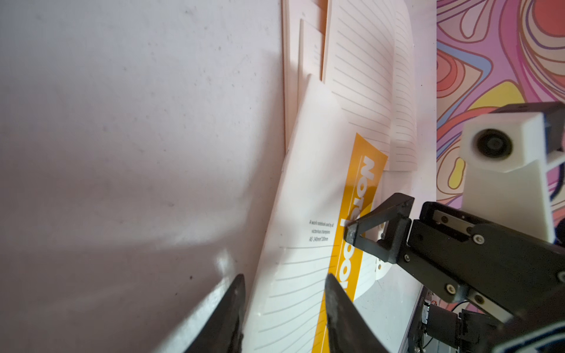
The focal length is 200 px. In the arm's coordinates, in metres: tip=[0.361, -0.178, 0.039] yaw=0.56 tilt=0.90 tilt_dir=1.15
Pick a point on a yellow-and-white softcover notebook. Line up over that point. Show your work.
Yellow-and-white softcover notebook: pixel (334, 166)
Where the gripper would land: (257, 270)
Error right in the picture ≈ 0.064 m
Error up in the picture ≈ 0.055 m
Picture right, in the arm's axes = (cos(yaw), sin(yaw)) = (cos(0.56), sin(0.56)) = (0.847, 0.531)
Picture up, in the arm's axes = (-sin(yaw), cos(yaw)) = (-0.531, 0.847)
Move = error right × picture right + error up × picture up = 0.064 × (0.847, 0.531) + 0.055 × (-0.531, 0.847) = (0.025, 0.081) m
New position = tip + move = (0.361, -0.178) + (0.025, 0.081) = (0.386, -0.097) m
Distance to move = √(0.025² + 0.081²) = 0.085 m
Lined up before moving (within 0.02 m)? 0.085 ≥ 0.02, so no
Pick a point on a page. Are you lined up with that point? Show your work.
Page: pixel (310, 12)
Where the gripper would land: (257, 270)
Error right in the picture ≈ 0.042 m
Error up in the picture ≈ 0.152 m
Picture right, in the arm's axes = (cos(yaw), sin(yaw)) = (cos(0.56), sin(0.56)) = (0.847, 0.531)
Picture up, in the arm's axes = (-sin(yaw), cos(yaw)) = (-0.531, 0.847)
Move = error right × picture right + error up × picture up = 0.042 × (0.847, 0.531) + 0.152 × (-0.531, 0.847) = (-0.045, 0.151) m
New position = tip + move = (0.361, -0.178) + (-0.045, 0.151) = (0.316, -0.027) m
Distance to move = √((-0.045)² + 0.151²) = 0.158 m
Lined up (within 0.02 m)? 0.158 ≥ 0.02, so no
